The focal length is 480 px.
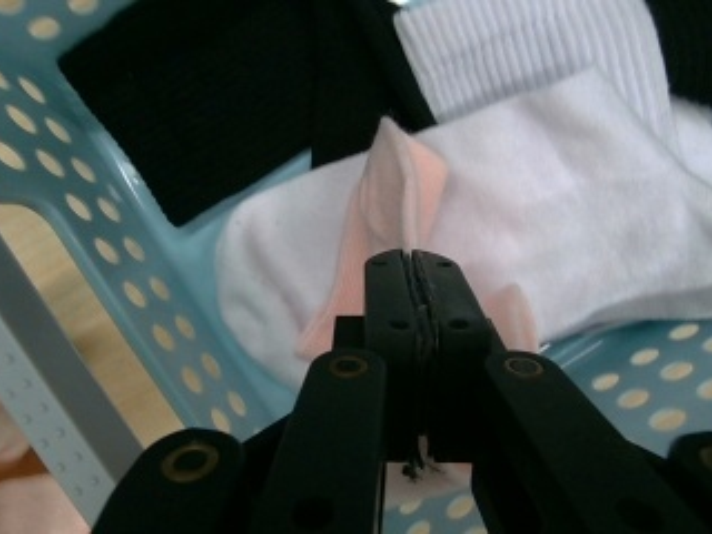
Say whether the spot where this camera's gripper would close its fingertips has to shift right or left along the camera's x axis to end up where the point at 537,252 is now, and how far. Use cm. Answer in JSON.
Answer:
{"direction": "right", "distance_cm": 4.6}

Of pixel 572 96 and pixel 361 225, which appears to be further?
pixel 361 225

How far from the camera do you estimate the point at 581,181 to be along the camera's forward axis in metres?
0.144

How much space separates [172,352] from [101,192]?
59mm

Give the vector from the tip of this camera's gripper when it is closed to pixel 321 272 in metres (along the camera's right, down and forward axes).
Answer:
(-0.024, -0.006, 0.055)

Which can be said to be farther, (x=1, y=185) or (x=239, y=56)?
(x=239, y=56)

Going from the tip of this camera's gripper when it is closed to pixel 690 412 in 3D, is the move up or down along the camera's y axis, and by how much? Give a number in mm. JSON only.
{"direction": "down", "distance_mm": 30}

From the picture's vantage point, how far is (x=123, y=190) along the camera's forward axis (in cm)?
17.2

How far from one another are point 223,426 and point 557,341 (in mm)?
118

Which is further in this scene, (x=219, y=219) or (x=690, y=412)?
(x=219, y=219)

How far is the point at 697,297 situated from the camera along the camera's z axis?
14.4cm

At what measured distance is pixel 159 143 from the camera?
168 mm

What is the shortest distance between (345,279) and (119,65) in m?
0.107

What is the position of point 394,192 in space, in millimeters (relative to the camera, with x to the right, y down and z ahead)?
(11, -21, 134)

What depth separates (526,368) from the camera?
7.1 cm

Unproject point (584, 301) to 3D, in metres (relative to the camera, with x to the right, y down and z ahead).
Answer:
(0.074, 0.011, 0.155)

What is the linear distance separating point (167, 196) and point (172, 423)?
86 mm

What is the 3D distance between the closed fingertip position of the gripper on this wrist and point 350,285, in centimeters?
4.9

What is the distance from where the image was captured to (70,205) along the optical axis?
0.455ft

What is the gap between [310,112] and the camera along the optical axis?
16.7 centimetres

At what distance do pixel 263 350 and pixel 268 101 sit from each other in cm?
8.6

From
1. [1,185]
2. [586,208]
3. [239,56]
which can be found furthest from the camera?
[239,56]

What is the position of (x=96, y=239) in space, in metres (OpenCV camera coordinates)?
(-0.075, -0.008, 0.141)

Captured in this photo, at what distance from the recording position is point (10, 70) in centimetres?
15.1

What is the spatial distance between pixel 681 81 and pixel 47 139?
19.7 centimetres

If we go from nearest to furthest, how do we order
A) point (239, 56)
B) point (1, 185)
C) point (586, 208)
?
point (1, 185) → point (586, 208) → point (239, 56)

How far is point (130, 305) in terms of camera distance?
137 millimetres
